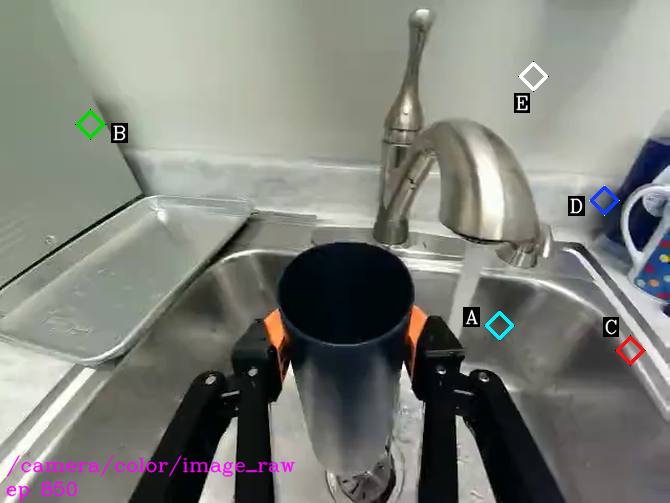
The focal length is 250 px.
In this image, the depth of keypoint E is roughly 12.7 in.
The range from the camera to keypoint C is 10.3 in.
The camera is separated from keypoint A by 15.0 in.
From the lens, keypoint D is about 14.9 in away.
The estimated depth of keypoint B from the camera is 14.7 in.
